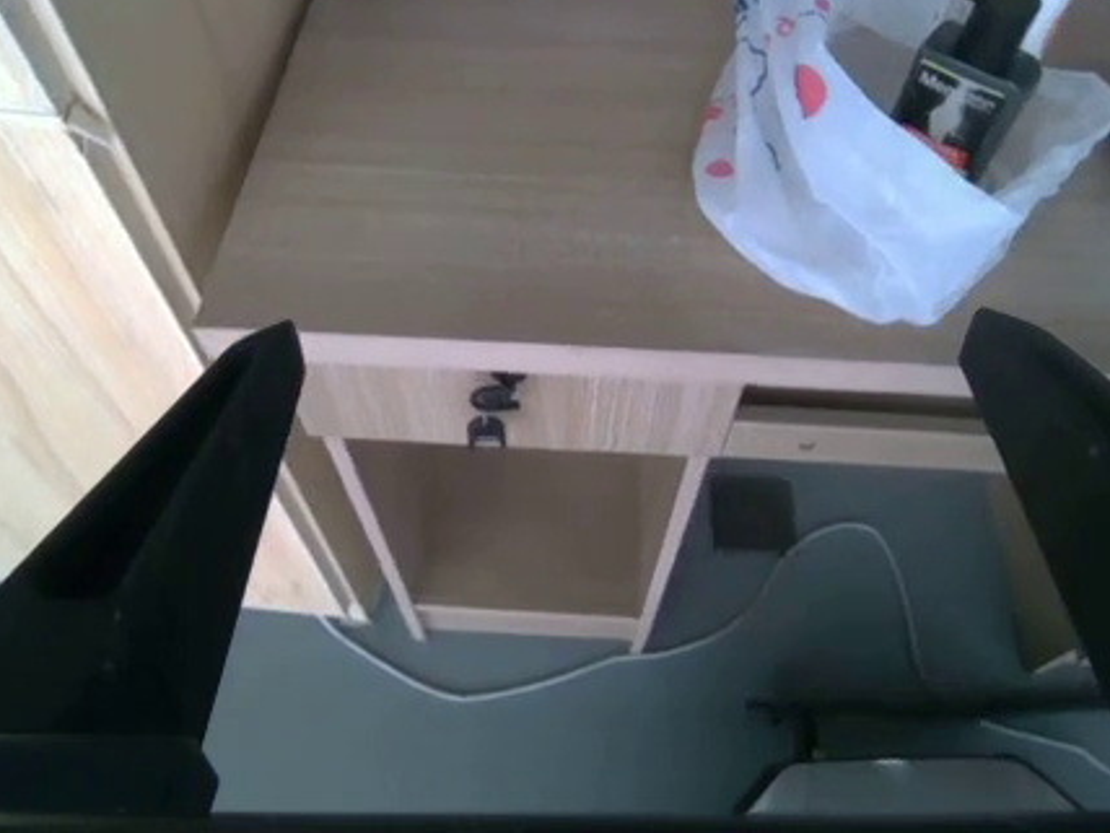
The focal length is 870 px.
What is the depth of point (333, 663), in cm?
105.7
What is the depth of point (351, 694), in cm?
103.4
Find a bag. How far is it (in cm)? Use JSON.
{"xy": [841, 206], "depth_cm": 44.3}
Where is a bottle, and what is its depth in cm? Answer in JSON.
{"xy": [973, 79], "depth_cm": 45.0}
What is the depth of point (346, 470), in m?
0.671
